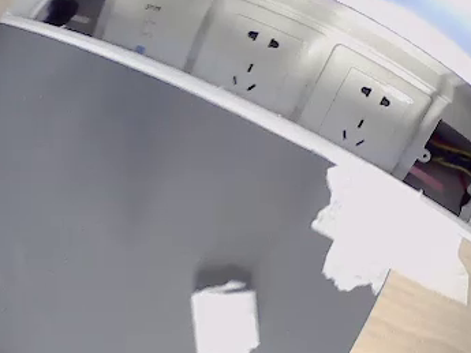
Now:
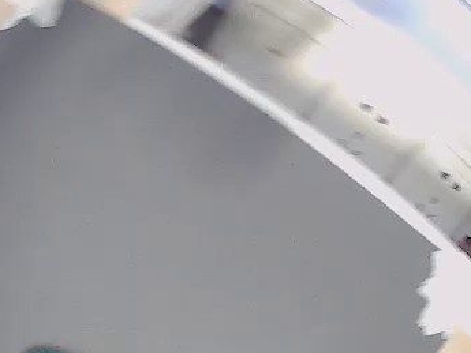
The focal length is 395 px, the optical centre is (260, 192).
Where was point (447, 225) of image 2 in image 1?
[384, 151]
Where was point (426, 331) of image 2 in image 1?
[340, 285]
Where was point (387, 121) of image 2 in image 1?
[279, 44]
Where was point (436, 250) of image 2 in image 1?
[331, 166]
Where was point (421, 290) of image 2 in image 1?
[318, 226]
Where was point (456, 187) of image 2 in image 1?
[386, 102]
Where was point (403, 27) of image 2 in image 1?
out of view
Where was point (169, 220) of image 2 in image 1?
[17, 179]
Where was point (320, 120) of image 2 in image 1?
[206, 61]
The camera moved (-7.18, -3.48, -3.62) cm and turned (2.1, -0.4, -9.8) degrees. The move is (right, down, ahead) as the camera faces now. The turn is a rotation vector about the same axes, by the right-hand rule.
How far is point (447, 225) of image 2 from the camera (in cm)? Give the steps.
In image 1: (384, 151)
Lens distortion: too large to triangulate
Depth ~ 31.9 cm
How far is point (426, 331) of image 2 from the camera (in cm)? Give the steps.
In image 1: (340, 285)
Lens distortion: too large to triangulate
Depth ~ 19.5 cm
